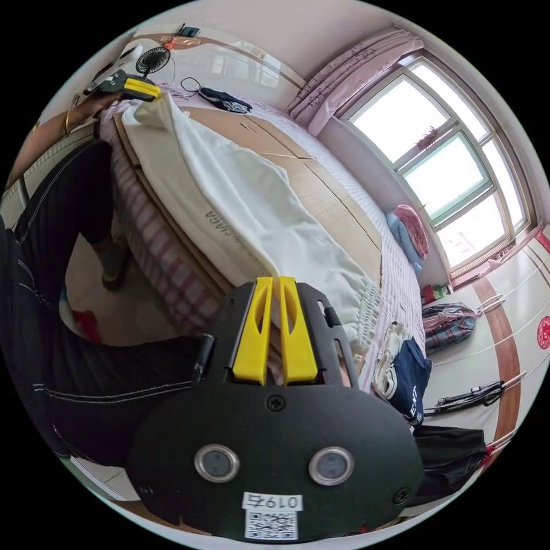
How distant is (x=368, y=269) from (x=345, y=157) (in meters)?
3.035

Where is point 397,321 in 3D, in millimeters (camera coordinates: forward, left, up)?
(1005, -960, -324)

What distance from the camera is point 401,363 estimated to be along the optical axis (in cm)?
62.6

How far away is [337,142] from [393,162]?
1301 mm

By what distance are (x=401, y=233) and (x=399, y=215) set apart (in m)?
0.305

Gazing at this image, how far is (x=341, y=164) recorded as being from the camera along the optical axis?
242.6 centimetres

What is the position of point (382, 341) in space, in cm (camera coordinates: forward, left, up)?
(76.4, -63.1, -36.0)

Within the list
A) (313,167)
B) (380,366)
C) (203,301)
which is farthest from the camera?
(313,167)

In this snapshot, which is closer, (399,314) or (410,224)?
(399,314)

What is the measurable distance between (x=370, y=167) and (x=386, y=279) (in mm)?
2739

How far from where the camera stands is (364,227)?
125.5cm

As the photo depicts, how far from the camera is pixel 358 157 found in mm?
2423

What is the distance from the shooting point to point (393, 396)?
516 millimetres

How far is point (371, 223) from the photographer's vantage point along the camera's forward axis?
1497 mm

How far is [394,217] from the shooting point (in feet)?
7.159

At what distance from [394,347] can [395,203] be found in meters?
3.175

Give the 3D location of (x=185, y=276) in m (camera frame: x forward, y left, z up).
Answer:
(0.398, 0.236, 0.007)

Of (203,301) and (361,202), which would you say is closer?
(203,301)

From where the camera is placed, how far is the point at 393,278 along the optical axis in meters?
1.307

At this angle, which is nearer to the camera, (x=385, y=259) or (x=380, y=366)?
(x=380, y=366)

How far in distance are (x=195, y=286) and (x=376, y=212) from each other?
9.043 feet

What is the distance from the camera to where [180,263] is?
0.393 meters

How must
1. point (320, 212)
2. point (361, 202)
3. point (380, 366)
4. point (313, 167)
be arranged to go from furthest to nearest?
point (361, 202) → point (313, 167) → point (320, 212) → point (380, 366)
